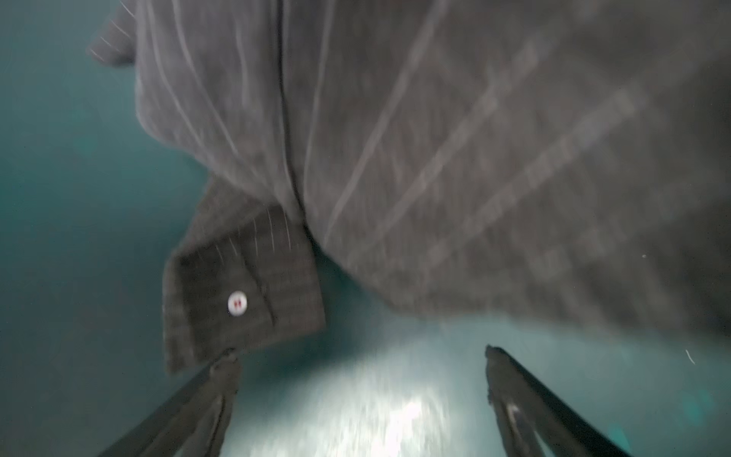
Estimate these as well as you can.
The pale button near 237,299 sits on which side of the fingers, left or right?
left
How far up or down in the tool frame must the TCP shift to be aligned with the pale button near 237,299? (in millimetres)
down: 32 millimetres
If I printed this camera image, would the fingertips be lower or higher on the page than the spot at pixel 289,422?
higher
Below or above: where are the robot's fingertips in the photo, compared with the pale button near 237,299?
below
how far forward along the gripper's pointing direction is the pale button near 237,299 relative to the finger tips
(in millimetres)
72 millimetres
